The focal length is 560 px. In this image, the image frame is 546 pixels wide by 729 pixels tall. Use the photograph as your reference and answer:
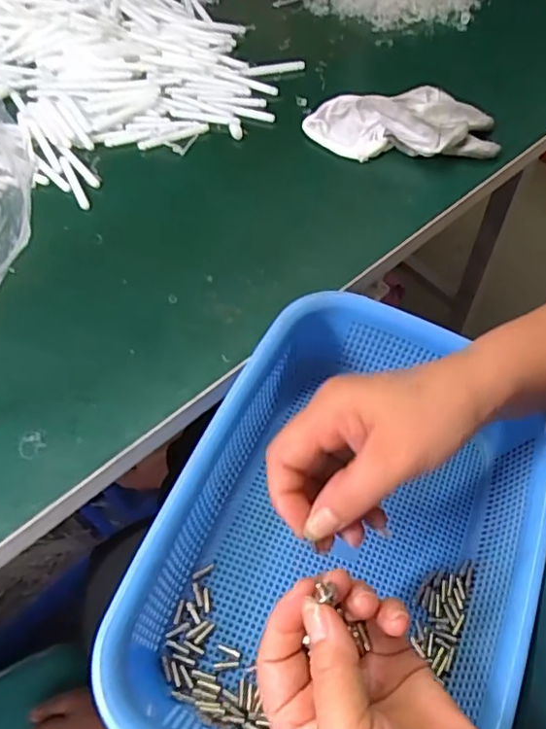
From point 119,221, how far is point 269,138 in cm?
14.6

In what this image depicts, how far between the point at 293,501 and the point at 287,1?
20.77 inches

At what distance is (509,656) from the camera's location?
276 millimetres

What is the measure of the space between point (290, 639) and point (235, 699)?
91mm

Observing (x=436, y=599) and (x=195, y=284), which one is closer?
(x=436, y=599)

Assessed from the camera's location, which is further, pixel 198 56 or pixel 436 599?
pixel 198 56

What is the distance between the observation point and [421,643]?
1.078 feet

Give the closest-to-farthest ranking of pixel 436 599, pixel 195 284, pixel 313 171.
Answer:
pixel 436 599 → pixel 195 284 → pixel 313 171

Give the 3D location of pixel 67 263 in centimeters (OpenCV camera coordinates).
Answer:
(-13.8, -6.8, 42.4)

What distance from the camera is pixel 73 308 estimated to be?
15.86 inches

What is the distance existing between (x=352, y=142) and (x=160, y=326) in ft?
0.728

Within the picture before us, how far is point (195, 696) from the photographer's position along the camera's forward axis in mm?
315

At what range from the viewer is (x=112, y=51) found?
20.86 inches

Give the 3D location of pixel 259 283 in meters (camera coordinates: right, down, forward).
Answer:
(-0.005, -0.055, 0.405)

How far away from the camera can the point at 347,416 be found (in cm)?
27.1

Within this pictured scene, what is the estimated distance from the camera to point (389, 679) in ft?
0.840

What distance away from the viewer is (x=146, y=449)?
34.7cm

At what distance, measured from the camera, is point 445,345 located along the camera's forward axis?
0.384 metres

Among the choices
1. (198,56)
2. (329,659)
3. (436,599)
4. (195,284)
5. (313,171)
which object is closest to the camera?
(329,659)

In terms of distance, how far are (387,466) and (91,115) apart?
39.5cm

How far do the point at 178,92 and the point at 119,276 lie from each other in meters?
0.195

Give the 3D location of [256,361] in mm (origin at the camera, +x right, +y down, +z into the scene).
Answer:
(-6, 0, 359)

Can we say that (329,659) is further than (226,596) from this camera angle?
No
